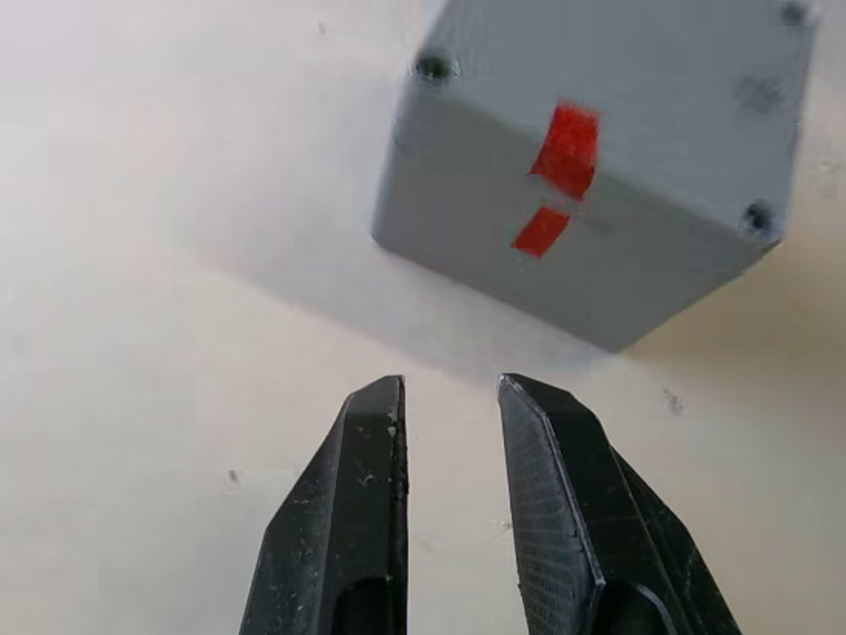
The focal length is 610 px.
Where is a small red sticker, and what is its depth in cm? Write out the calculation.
Location: (569, 153)
Endpoints: (557, 187), (588, 110)
Size in the image = √((588 − 557)² + (187 − 110)²) = 83 px
True size ≈ 1.5 cm
Distance = focal length × true size / size in the image = 610 × 1.5 / 83 = 11.0 cm
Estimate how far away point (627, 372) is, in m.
0.16
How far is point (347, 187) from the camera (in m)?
0.16
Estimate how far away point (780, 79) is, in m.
0.13
